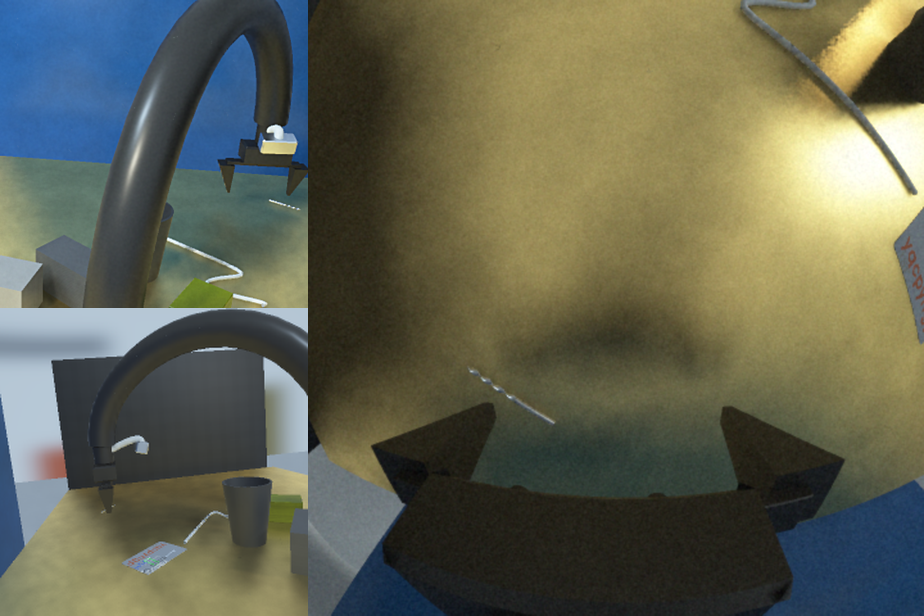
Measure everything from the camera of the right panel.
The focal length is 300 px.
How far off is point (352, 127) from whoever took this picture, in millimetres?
I'd estimate 116 millimetres.
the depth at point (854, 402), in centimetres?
Close to 14.5 centimetres.
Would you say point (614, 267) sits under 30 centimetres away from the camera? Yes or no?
Yes
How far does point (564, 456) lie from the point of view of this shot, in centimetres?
About 16.1 centimetres.
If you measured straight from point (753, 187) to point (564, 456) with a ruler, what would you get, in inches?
About 7.0 inches.
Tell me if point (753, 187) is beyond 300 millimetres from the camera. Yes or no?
No
